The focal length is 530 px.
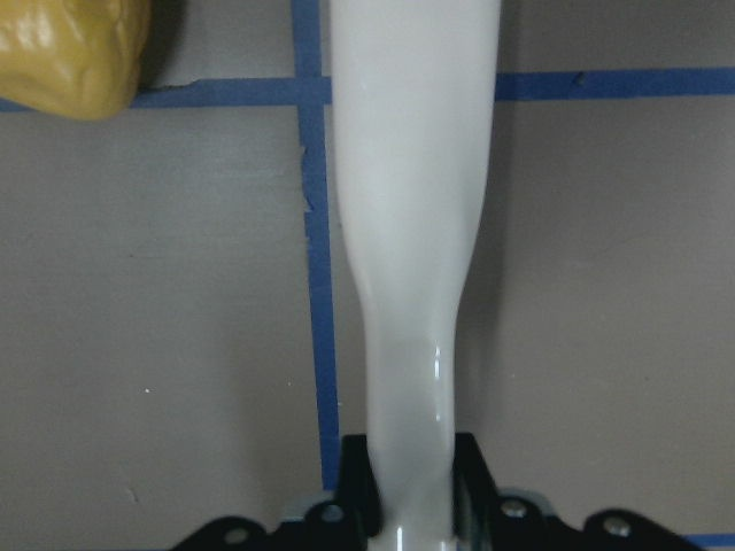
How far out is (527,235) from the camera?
220mm

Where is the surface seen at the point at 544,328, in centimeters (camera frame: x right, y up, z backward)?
(7.6, -2.5, -23.7)

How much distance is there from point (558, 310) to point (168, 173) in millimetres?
173

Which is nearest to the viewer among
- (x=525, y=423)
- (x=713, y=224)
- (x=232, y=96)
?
(x=232, y=96)

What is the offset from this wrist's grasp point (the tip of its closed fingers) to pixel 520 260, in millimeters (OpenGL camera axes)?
(51, 65, -65)

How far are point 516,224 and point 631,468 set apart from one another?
147 millimetres

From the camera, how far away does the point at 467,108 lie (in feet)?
0.408

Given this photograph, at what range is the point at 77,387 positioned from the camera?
246mm

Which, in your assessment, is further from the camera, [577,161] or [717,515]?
[717,515]

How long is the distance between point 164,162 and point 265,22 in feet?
0.215

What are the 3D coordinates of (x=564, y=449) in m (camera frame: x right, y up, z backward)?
(0.094, -0.088, -0.262)

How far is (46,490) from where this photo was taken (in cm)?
26.9

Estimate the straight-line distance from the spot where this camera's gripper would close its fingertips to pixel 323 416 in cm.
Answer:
10.1

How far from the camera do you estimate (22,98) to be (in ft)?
0.565

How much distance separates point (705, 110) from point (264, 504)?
0.880 feet

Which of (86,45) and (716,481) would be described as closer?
(86,45)

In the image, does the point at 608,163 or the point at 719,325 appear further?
the point at 719,325

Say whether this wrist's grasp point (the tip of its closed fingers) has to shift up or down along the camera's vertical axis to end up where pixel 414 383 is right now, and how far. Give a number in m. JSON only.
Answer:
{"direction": "up", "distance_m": 0.032}

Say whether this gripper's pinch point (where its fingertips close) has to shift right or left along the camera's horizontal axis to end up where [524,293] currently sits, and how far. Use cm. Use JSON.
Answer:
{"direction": "right", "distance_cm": 5.4}

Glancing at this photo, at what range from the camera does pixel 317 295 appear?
0.752 ft

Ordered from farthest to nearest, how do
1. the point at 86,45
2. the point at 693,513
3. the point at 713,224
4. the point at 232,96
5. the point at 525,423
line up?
1. the point at 693,513
2. the point at 525,423
3. the point at 713,224
4. the point at 232,96
5. the point at 86,45

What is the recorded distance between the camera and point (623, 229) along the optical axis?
219 mm

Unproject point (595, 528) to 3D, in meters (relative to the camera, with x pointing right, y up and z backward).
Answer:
(0.044, -0.051, -0.105)

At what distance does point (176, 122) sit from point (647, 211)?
190mm

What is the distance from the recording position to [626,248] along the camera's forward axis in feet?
0.730

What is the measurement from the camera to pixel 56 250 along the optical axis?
0.220m

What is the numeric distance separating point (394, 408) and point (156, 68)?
0.151 metres
